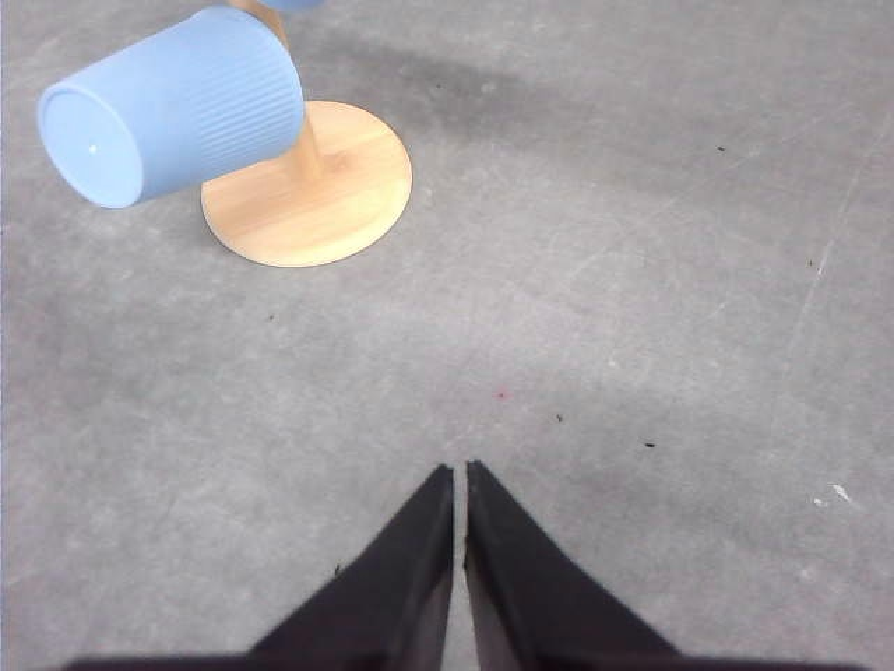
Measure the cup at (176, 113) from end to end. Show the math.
Actual span ≈ 12.3 cm
Edge pixels: (59, 171), (290, 58)
Span in pixels = √((290 - 59)² + (171 - 58)²) = 257 px
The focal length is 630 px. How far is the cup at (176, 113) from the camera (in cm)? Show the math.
Depth = focal length × actual span / span in pixels = 630 × 12.3 / 257 = 30.2 cm
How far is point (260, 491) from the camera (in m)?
0.355
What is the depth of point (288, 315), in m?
0.412
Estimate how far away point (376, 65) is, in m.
0.529
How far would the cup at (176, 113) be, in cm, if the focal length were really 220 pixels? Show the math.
Depth = focal length × actual span / span in pixels = 220 × 12.3 / 257 = 10.5 cm
